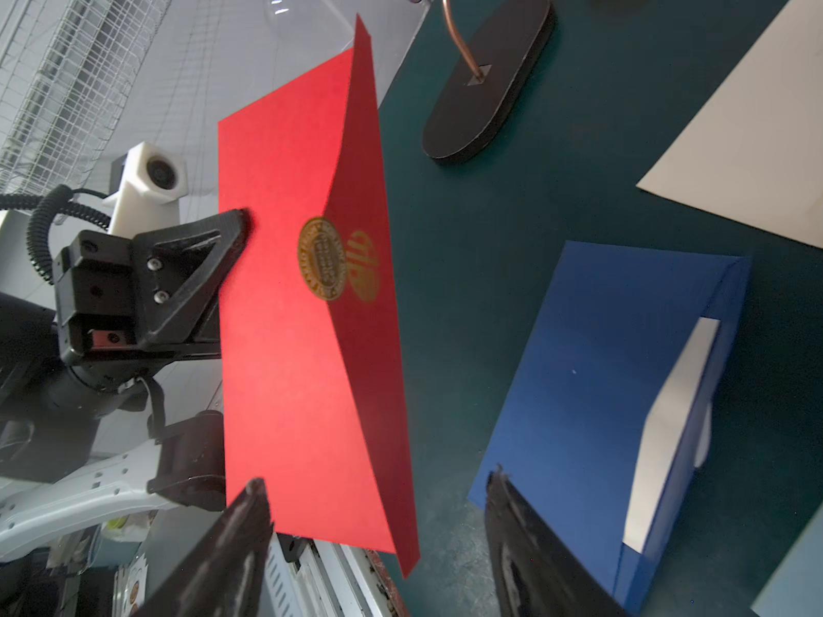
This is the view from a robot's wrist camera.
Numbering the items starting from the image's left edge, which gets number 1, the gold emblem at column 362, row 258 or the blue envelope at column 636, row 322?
The gold emblem
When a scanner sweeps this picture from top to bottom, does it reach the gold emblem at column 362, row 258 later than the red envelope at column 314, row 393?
No
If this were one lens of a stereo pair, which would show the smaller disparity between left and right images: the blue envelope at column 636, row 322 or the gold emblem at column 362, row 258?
The blue envelope
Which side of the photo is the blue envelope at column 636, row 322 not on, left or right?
Left
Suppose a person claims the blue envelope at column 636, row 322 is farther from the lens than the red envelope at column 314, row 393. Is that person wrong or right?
Right
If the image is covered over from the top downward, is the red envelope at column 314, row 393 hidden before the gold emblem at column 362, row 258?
No
